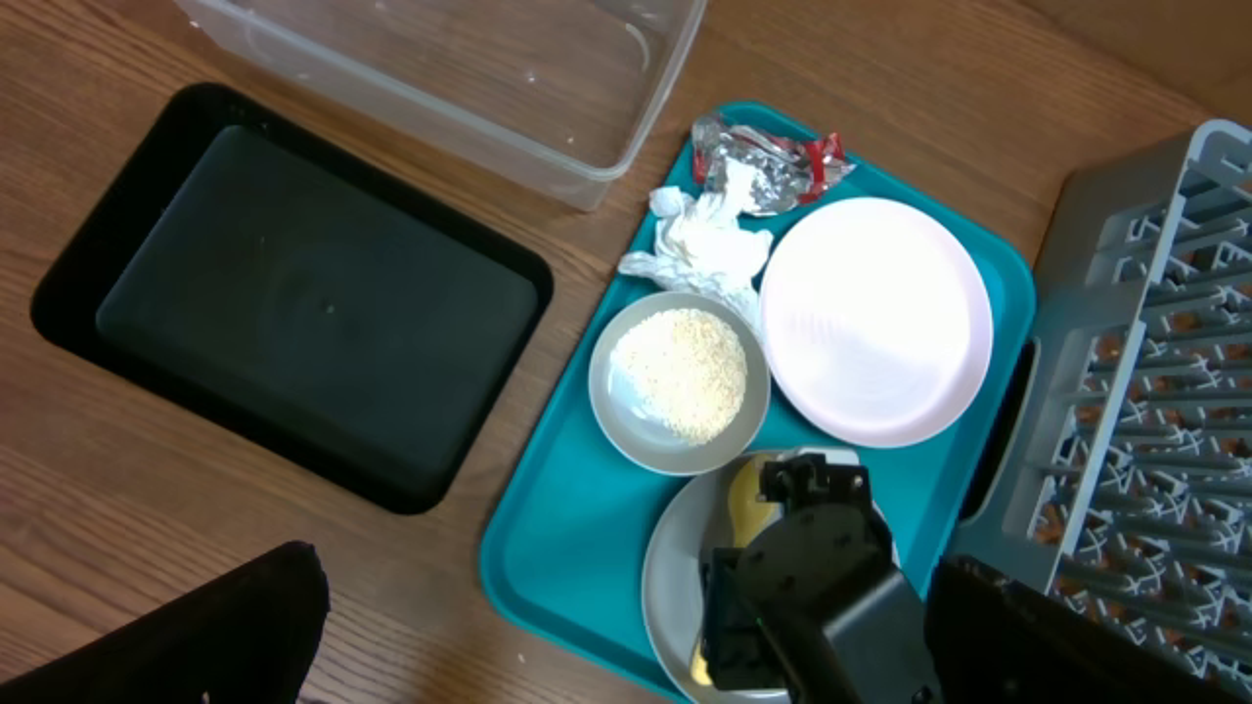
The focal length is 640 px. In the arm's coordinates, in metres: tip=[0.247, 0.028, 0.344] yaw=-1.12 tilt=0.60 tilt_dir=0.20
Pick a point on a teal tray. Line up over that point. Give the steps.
Teal tray: pixel (583, 501)
Spot straight below the gripper: (538, 465)
Error right in the image ≈ 0.032 m
Error up in the image ≈ -0.026 m
Image right, in the arm's axes = (cos(yaw), sin(yaw)) = (cos(-1.12), sin(-1.12)) = (0.436, -0.900)
Image up, in the arm's axes = (-sin(yaw), cos(yaw)) = (0.900, 0.436)
Move = error right × image right + error up × image up = 0.032 × (0.436, -0.900) + (-0.026) × (0.900, 0.436) = (-0.009, -0.040) m
Target = tip + move = (0.247, 0.028) + (-0.009, -0.040) = (0.238, -0.012) m
Distance to move = √((-0.009)² + (-0.040)²) = 0.041 m
Already lined up (within 0.02 m)? 0.041 ≥ 0.02, so no
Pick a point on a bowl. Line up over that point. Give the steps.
Bowl: pixel (646, 440)
Spot straight below the gripper: (538, 465)
Error right in the image ≈ 0.073 m
Error up in the image ≈ 0.017 m
Image right, in the arm's axes = (cos(yaw), sin(yaw)) = (cos(-1.12), sin(-1.12)) = (0.436, -0.900)
Image up, in the arm's axes = (-sin(yaw), cos(yaw)) = (0.900, 0.436)
Move = error right × image right + error up × image up = 0.073 × (0.436, -0.900) + 0.017 × (0.900, 0.436) = (0.047, -0.058) m
Target = tip + move = (0.247, 0.028) + (0.047, -0.058) = (0.294, -0.030) m
Distance to move = √(0.047² + (-0.058)²) = 0.075 m
Already lined up (within 0.02 m)? 0.075 ≥ 0.02, so no
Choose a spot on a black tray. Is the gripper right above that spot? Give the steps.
Black tray: pixel (267, 282)
Spot straight below the gripper: (538, 465)
Error right in the image ≈ -0.185 m
Error up in the image ≈ 0.121 m
Image right, in the arm's axes = (cos(yaw), sin(yaw)) = (cos(-1.12), sin(-1.12)) = (0.436, -0.900)
Image up, in the arm's axes = (-sin(yaw), cos(yaw)) = (0.900, 0.436)
Move = error right × image right + error up × image up = -0.185 × (0.436, -0.900) + 0.121 × (0.900, 0.436) = (0.028, 0.219) m
Target = tip + move = (0.247, 0.028) + (0.028, 0.219) = (0.275, 0.247) m
Distance to move = √(0.028² + 0.219²) = 0.221 m
Lined up (within 0.02 m)? 0.221 ≥ 0.02, so no
